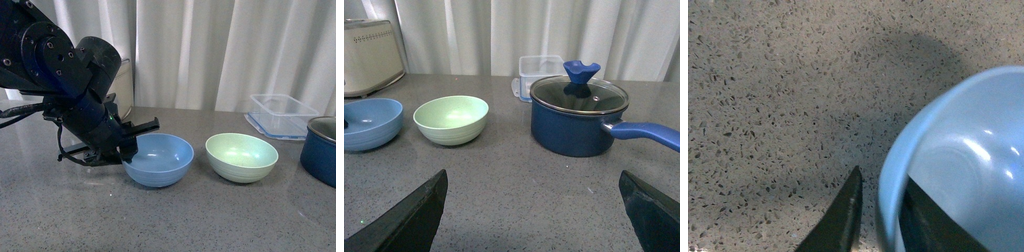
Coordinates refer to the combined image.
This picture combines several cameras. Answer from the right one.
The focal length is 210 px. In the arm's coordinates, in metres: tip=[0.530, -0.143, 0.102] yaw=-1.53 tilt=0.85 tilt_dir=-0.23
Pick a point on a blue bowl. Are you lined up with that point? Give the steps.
Blue bowl: pixel (961, 172)
Spot straight below the gripper: (874, 173)
Gap right in the image ~ 0.066 m
Gap up in the image ~ 0.003 m
Image right, in the arm's axes = (cos(yaw), sin(yaw)) = (cos(-1.53), sin(-1.53)) = (0.041, -0.999)
Image up, in the arm's axes = (-sin(yaw), cos(yaw)) = (0.999, 0.041)
Move = gap right * image right + gap up * image up = 0.066 * (0.041, -0.999) + 0.003 * (0.999, 0.041) = (0.006, -0.066) m
Goal = tip + move = (0.530, -0.143) + (0.006, -0.066) = (0.536, -0.209) m
Distance to move = sqrt(0.006**2 + (-0.066)**2) = 0.066 m
Lined up (within 0.02 m)? 0.066 >= 0.02, so no
